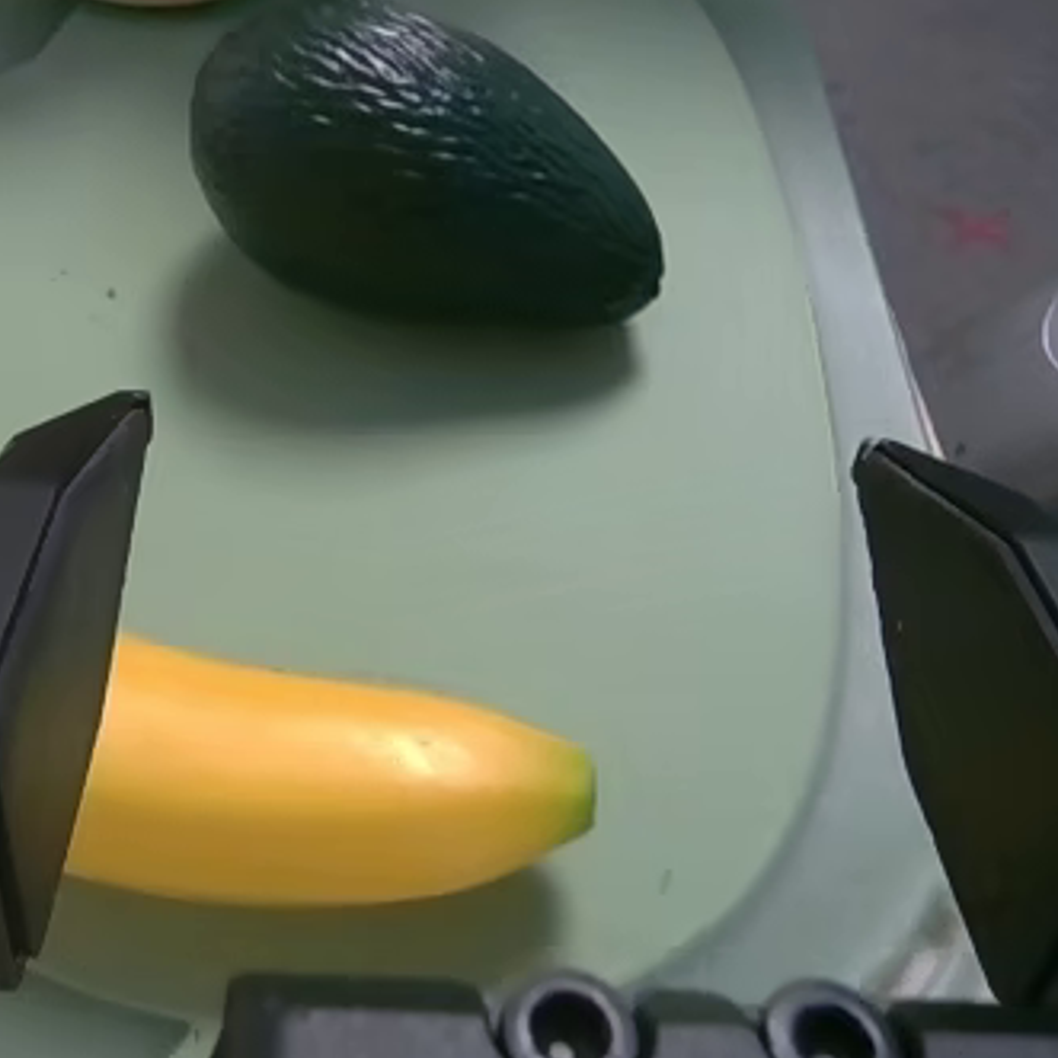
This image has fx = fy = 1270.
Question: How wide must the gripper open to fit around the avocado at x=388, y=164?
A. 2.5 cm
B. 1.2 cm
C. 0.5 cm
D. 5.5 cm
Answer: D. 5.5 cm

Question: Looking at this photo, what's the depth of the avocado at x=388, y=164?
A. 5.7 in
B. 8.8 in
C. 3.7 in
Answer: B. 8.8 in

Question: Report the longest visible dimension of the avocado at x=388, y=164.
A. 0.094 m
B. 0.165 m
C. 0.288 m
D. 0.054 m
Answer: A. 0.094 m

